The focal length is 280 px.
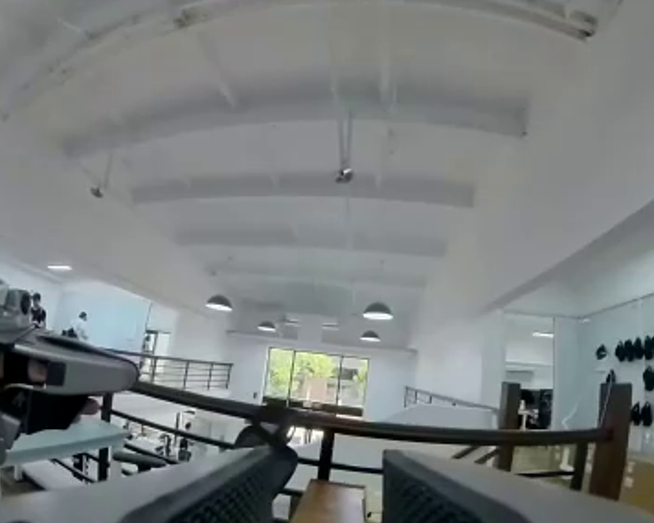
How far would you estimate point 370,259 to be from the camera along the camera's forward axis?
18.094 feet

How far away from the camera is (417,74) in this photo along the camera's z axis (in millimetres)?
2185

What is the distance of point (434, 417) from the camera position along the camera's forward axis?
2.303 metres

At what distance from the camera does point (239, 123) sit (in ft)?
8.729

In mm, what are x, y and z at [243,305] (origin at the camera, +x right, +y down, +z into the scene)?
(-1946, 993, 6229)

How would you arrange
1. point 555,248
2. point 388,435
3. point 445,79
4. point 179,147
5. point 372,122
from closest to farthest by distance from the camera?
point 388,435 → point 555,248 → point 445,79 → point 372,122 → point 179,147

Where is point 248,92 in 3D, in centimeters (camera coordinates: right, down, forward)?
(-74.8, -167.1, 253.6)

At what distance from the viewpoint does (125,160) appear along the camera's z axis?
3555mm

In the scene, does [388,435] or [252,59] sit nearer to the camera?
[388,435]

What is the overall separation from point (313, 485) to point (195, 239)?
5.290 metres

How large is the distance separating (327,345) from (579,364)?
4655 mm

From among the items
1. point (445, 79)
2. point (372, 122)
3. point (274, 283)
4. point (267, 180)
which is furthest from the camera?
point (274, 283)

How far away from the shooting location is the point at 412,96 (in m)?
2.407

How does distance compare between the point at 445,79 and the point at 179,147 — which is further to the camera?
the point at 179,147

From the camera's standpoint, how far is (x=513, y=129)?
2.280 meters

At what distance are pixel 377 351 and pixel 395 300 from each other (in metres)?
1.270

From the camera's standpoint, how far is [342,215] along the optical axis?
14.827 feet

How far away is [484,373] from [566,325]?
1600 mm

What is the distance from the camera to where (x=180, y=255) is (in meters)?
5.718

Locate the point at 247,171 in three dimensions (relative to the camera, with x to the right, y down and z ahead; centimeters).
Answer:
(-109.9, -126.9, 378.3)

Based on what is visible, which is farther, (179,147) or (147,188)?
(147,188)

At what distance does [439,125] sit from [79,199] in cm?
556.2

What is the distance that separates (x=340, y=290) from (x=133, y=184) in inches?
183.56
